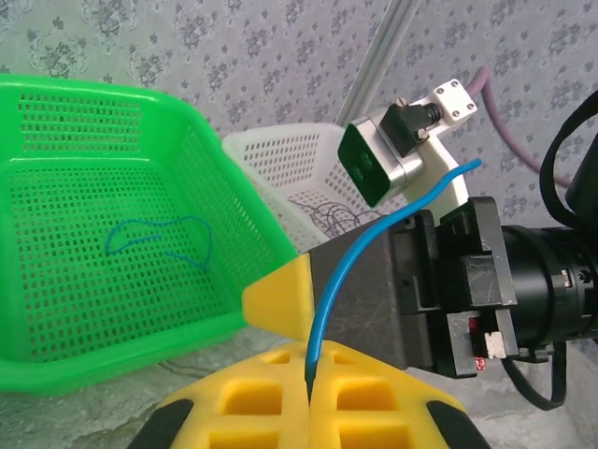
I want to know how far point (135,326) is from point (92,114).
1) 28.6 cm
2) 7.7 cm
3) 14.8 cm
1
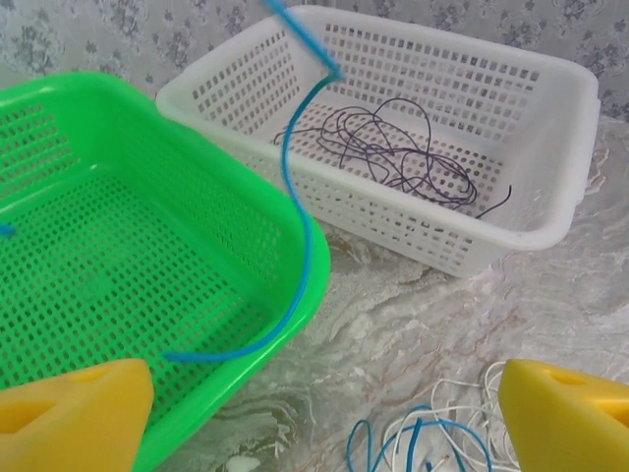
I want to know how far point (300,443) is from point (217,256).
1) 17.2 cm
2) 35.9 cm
1
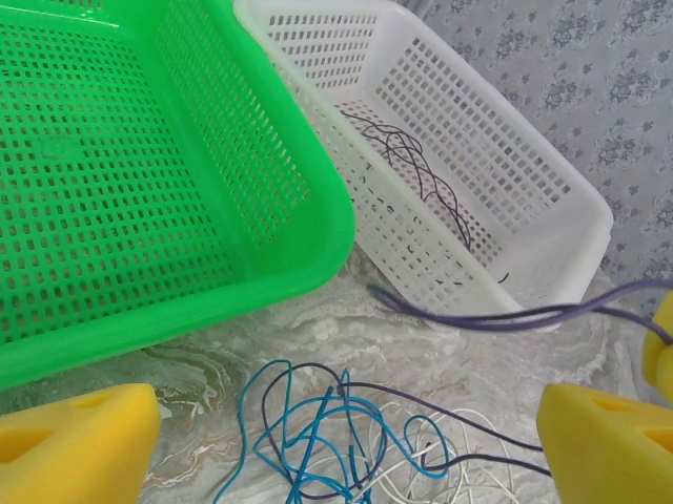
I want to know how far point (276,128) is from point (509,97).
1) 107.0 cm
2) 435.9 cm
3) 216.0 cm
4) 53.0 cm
4
